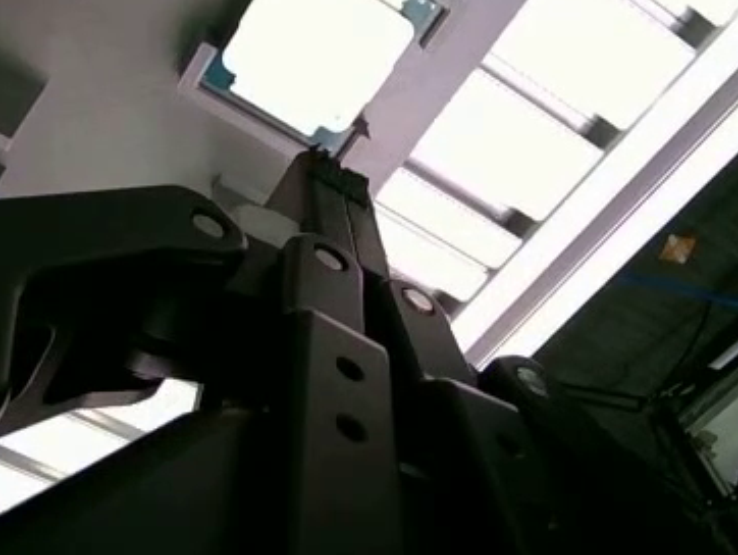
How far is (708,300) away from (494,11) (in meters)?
1.239

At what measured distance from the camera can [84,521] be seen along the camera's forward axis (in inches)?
2.64

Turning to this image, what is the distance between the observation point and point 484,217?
285 millimetres

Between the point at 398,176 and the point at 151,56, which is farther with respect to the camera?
the point at 398,176

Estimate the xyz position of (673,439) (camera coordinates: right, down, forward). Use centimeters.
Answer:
(46.3, 24.9, 132.0)

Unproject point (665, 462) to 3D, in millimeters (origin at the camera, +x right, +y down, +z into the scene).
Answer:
(461, 290, 1348)

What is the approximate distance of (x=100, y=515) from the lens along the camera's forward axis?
6.9 cm

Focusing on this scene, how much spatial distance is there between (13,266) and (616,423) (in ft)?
4.699

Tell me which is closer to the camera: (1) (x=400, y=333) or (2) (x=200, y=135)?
(1) (x=400, y=333)

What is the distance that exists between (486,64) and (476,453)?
0.186 meters

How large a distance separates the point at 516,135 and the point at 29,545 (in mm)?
231

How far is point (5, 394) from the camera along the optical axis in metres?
0.072

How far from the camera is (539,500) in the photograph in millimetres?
91

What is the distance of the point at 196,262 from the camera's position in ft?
0.353

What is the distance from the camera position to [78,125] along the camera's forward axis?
242 mm

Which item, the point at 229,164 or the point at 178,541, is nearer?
the point at 178,541

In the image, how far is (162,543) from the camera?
0.228 ft

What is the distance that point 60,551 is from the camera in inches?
2.49

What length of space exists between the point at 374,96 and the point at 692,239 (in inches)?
46.22

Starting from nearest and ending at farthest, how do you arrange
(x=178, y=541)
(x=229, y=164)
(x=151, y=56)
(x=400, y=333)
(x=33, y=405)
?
1. (x=178, y=541)
2. (x=33, y=405)
3. (x=400, y=333)
4. (x=151, y=56)
5. (x=229, y=164)

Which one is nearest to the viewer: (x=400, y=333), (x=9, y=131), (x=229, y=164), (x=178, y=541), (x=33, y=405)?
(x=178, y=541)

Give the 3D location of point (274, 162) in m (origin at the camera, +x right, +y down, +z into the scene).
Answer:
(-0.031, -0.037, 0.256)

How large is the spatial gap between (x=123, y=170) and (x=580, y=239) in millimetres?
158
